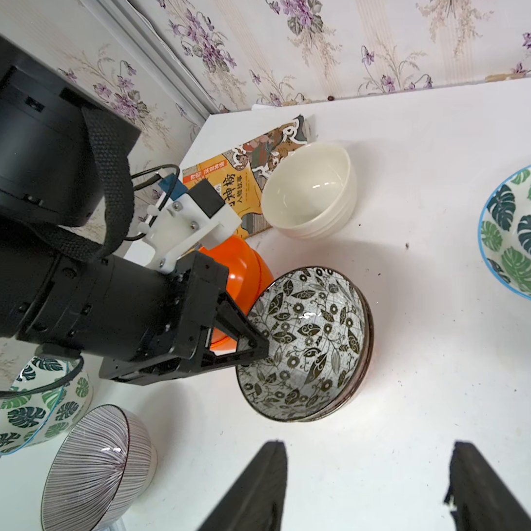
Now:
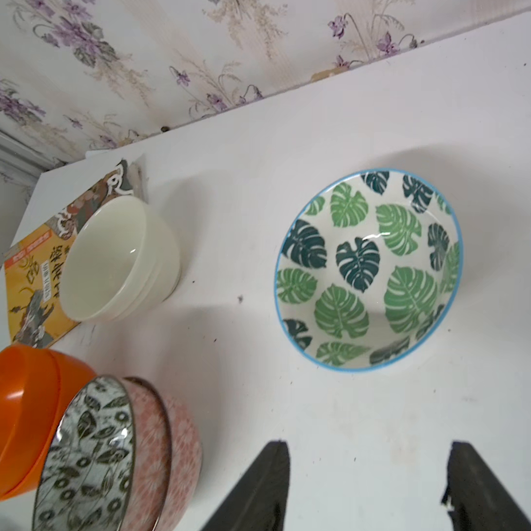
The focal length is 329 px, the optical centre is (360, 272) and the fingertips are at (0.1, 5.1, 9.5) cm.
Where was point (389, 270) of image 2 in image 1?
out of view
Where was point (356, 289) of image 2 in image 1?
out of view
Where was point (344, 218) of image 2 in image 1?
out of view
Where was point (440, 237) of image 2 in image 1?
out of view
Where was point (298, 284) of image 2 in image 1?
[493, 236]
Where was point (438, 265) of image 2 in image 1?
out of view
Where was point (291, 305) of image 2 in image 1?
[489, 250]
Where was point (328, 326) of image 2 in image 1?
[511, 277]
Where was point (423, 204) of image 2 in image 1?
out of view
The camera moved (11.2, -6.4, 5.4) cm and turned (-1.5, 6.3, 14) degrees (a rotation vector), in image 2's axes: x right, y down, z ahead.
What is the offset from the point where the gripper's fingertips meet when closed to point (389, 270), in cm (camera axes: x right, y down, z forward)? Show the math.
Match in image 1: out of view, so can't triangulate
Estimated depth: about 24.2 cm
Right of the camera = (x - centre x) * depth / focal length = (389 - 360) * 24.2 / 329 = 2.1 cm
Down from the camera = (y - centre y) * depth / focal length = (270 - 272) * 24.2 / 329 = -0.1 cm
From the fingertips = (right, down, depth) - fingertips = (2.1, -0.1, 24.2) - (0.1, 5.1, 9.5) = (2.0, -5.2, 14.7) cm
Between the fingers? no
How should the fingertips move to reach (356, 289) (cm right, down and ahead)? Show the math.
Match in image 1: out of view, so can't triangulate
Estimated depth: about 24.7 cm
Right of the camera = (x - centre x) * depth / focal length = (356 - 360) * 24.7 / 329 = -0.3 cm
Down from the camera = (y - centre y) * depth / focal length = (289 - 272) * 24.7 / 329 = 1.3 cm
From the fingertips = (right, down, depth) - fingertips = (-0.3, 1.3, 24.7) - (0.1, 5.1, 9.5) = (-0.4, -3.8, 15.2) cm
Between the fingers? no
